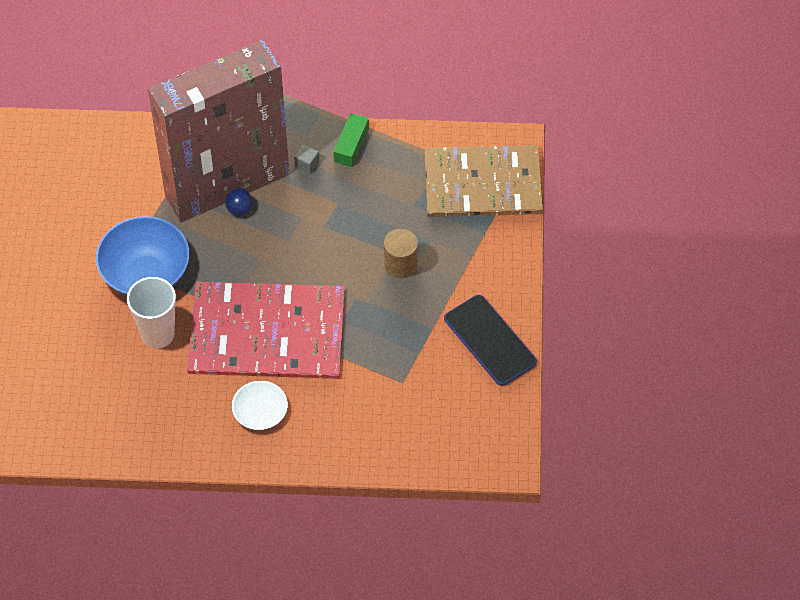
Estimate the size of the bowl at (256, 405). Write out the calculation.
Real size ≈ 7.9 cm
Opposite edges: (232, 405), (286, 405)
Apparent size = 286 − 232 = 54 px
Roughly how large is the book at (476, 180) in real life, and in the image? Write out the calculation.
Real size ≈ 17.6 cm
Opposite edges: (426, 182), (539, 179)
Apparent size = √((539 − 426)² + (182 − 179)²) = 113 px
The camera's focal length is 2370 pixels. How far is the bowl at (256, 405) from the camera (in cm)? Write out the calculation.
Distance = focal length × real size ÷ apparent size = 2370 × 7.9 ÷ 54 = 346.7 cm
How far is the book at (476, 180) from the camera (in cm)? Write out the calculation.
Distance = focal length × real size ÷ apparent size = 2370 × 17.6 ÷ 113 = 369.1 cm
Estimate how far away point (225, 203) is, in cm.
365.3
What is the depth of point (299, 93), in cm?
488.9
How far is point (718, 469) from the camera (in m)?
4.436
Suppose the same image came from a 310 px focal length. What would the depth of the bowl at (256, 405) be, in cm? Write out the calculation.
Distance = focal length × real size ÷ apparent size = 310 × 7.9 ÷ 54 = 45.4 cm
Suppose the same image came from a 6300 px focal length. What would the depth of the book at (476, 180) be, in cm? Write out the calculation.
Distance = focal length × real size ÷ apparent size = 6300 × 17.6 ÷ 113 = 981.2 cm
